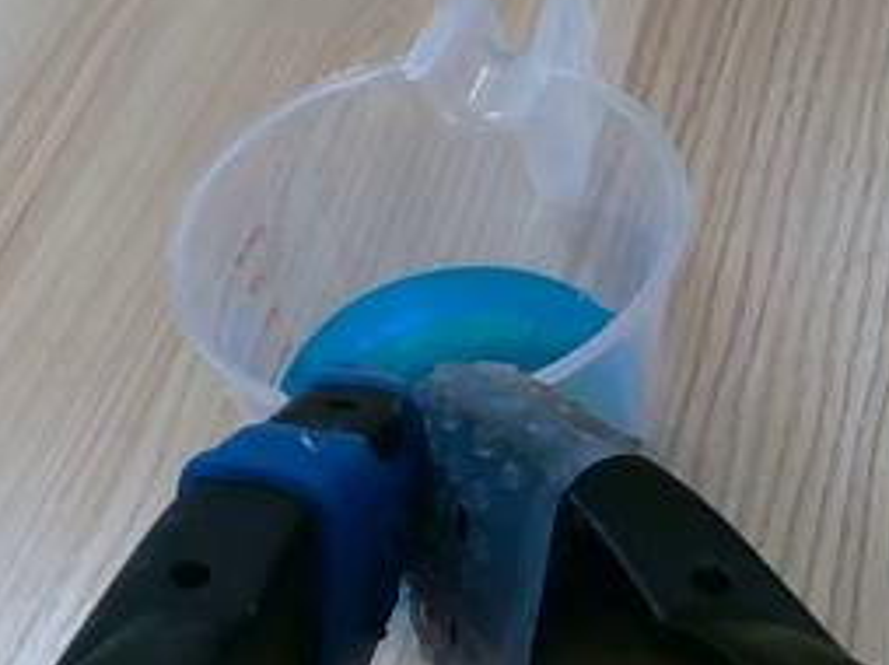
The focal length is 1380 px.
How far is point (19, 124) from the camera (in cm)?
44.1
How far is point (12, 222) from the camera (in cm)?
41.1
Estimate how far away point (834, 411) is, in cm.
30.4
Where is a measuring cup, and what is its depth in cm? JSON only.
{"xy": [463, 201], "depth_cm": 29.3}
